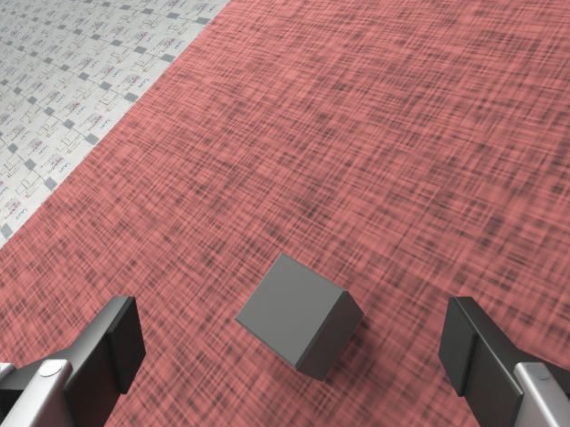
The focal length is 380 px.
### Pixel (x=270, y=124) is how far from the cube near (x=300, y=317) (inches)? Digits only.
6.7

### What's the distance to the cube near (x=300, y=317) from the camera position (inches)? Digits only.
6.5

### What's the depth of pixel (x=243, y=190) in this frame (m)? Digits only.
0.269

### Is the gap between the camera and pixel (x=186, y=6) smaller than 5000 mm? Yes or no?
Yes

